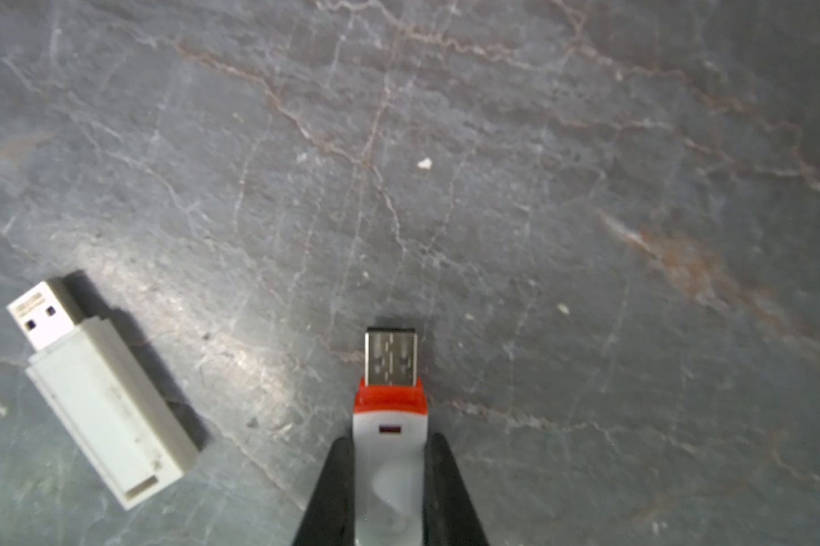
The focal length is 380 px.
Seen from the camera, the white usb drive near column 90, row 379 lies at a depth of 8.7 centimeters.
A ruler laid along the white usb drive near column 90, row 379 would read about 5.3 centimeters.
